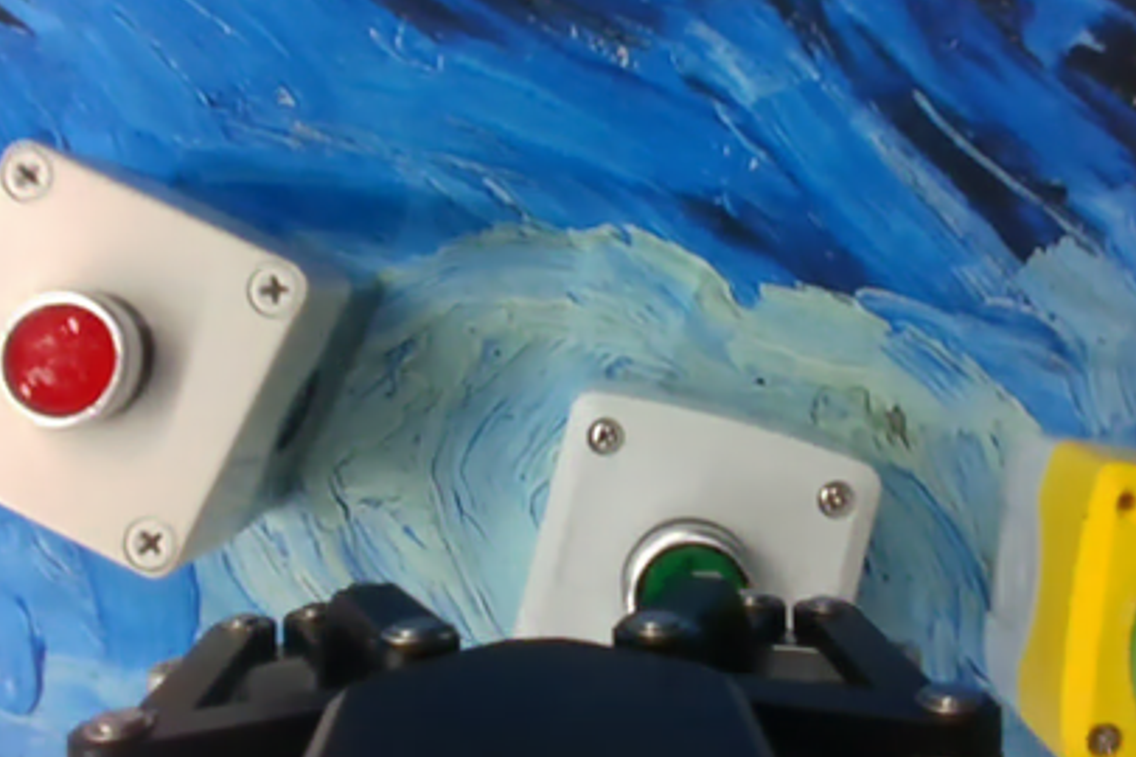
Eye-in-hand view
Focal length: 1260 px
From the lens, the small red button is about twenty-six centimetres away.
